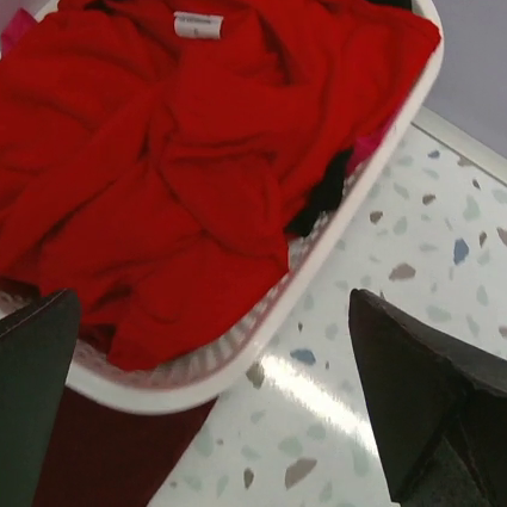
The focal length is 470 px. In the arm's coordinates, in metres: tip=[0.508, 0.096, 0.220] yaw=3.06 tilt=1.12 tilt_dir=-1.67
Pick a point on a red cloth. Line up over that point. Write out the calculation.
Red cloth: at (136, 161)
Spot straight below the gripper: (209, 327)
Offset right in the picture ≈ -0.040 m
Offset up in the picture ≈ 0.082 m
Picture right, in the arm's axes = (cos(yaw), sin(yaw)) = (cos(3.06), sin(3.06)) = (-0.997, 0.082)
Picture up, in the arm's axes = (-sin(yaw), cos(yaw)) = (-0.082, -0.997)
Move = offset right × picture right + offset up × picture up = -0.040 × (-0.997, 0.082) + 0.082 × (-0.082, -0.997) = (0.033, -0.085) m
New position = tip + move = (0.508, 0.096) + (0.033, -0.085) = (0.541, 0.011) m
Distance to move = √(0.033² + (-0.085)²) = 0.091 m
Lined up to begin with (within 0.02 m)? 0.091 ≥ 0.02, so no
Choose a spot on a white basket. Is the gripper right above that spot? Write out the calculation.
White basket: at (186, 382)
Spot straight below the gripper: (209, 327)
Offset right in the picture ≈ -0.012 m
Offset up in the picture ≈ -0.031 m
Picture right, in the arm's axes = (cos(yaw), sin(yaw)) = (cos(3.06), sin(3.06)) = (-0.997, 0.082)
Picture up, in the arm's axes = (-sin(yaw), cos(yaw)) = (-0.082, -0.997)
Move = offset right × picture right + offset up × picture up = -0.012 × (-0.997, 0.082) + (-0.031) × (-0.082, -0.997) = (0.015, 0.030) m
New position = tip + move = (0.508, 0.096) + (0.015, 0.030) = (0.523, 0.126) m
Distance to move = √(0.015² + 0.030²) = 0.034 m
Lined up (within 0.02 m)? 0.034 ≥ 0.02, so no
